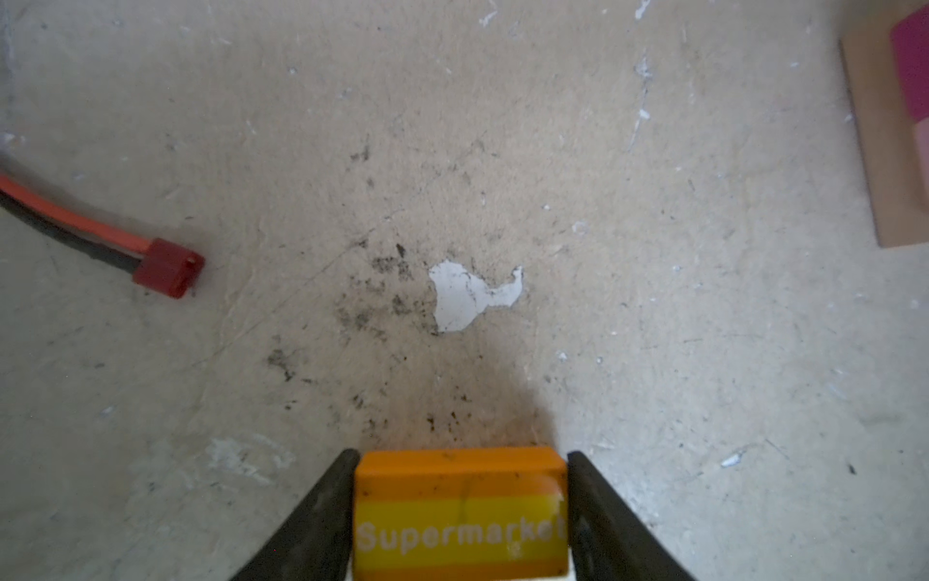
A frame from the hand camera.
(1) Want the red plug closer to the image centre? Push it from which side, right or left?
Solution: Left.
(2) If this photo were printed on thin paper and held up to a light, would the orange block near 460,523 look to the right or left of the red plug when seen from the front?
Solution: Right.
